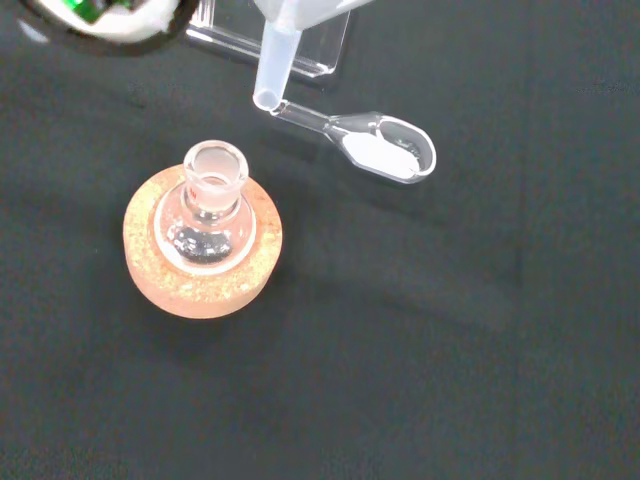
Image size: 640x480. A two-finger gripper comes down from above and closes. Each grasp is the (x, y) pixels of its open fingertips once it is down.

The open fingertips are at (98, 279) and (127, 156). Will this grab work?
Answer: No

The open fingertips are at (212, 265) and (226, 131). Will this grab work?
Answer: Yes

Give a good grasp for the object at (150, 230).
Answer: [[149, 143], [291, 205]]

